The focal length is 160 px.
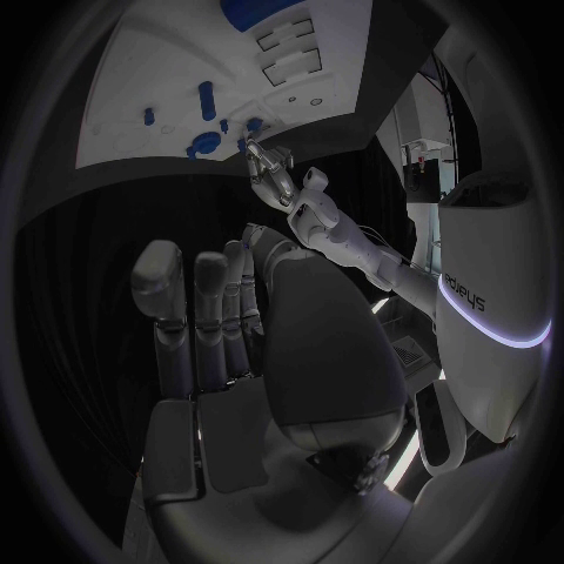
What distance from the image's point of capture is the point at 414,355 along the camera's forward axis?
2.056 metres

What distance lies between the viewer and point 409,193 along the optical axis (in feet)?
3.838

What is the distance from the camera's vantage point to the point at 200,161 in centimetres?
36.8

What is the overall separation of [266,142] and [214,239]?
20.91 inches

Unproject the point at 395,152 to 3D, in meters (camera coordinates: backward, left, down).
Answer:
(-1.083, -1.139, -0.996)

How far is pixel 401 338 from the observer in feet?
7.917

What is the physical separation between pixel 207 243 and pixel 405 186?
1.823 meters

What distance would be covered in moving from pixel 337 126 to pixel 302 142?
134mm

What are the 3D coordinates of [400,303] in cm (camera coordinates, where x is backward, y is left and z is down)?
(-272.7, -257.3, 38.4)

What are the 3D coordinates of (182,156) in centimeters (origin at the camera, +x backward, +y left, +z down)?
(-29.2, 22.4, -23.5)

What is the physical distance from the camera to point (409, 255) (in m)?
1.309

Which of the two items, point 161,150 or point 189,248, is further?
point 189,248

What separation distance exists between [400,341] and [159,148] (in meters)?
3.523

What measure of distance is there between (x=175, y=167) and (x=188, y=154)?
118 millimetres

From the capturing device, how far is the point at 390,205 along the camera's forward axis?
1194 millimetres

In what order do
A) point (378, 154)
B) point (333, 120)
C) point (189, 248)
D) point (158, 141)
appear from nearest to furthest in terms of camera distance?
point (158, 141) → point (333, 120) → point (189, 248) → point (378, 154)

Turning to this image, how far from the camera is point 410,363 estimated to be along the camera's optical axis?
1.978 meters

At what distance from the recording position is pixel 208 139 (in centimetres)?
24.2

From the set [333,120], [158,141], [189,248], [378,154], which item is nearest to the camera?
[158,141]

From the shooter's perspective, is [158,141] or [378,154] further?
[378,154]

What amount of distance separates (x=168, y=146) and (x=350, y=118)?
0.399m

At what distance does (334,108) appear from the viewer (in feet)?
0.776
